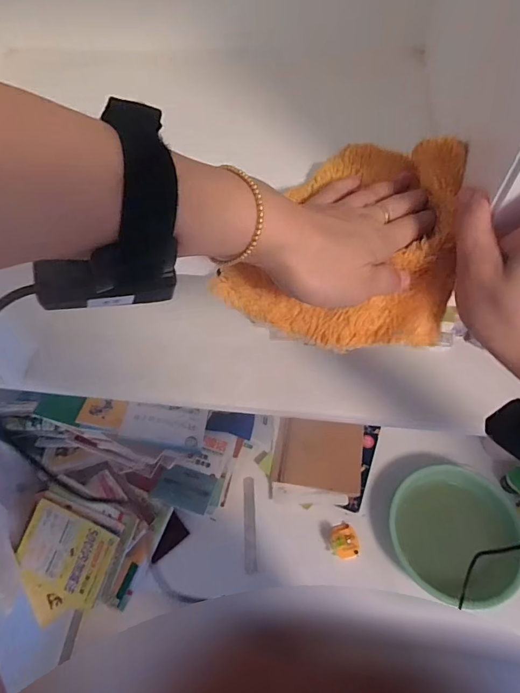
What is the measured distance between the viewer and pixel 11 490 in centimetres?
96.3

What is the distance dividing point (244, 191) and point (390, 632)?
3.292 feet

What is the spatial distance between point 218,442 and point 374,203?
2.700 feet

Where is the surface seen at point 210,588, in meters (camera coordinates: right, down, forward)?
(-0.115, 0.558, 0.946)

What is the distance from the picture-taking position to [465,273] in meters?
0.236

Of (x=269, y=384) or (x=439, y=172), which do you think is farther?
(x=269, y=384)

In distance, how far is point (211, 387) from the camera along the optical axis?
1.728 ft

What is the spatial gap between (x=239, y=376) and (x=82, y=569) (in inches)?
27.74

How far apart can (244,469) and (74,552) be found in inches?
16.68

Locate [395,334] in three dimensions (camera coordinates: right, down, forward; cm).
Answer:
(8.9, -0.8, 27.0)

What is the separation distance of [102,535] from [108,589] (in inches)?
4.40

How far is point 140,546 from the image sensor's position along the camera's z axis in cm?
97.3

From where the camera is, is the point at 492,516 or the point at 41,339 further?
the point at 492,516

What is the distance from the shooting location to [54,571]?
0.927m

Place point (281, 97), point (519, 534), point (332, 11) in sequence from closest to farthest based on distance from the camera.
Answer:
1. point (332, 11)
2. point (281, 97)
3. point (519, 534)

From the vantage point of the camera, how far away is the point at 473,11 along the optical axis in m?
0.336

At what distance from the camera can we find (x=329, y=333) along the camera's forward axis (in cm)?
27.8

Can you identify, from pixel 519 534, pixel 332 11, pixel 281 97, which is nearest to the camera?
pixel 332 11

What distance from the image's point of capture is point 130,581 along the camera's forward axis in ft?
3.088

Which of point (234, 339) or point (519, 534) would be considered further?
point (519, 534)

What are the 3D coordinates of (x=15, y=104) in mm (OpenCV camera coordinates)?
(-83, -82, 139)

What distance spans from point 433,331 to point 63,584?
1.007 metres

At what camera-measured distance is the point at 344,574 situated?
94.6 centimetres
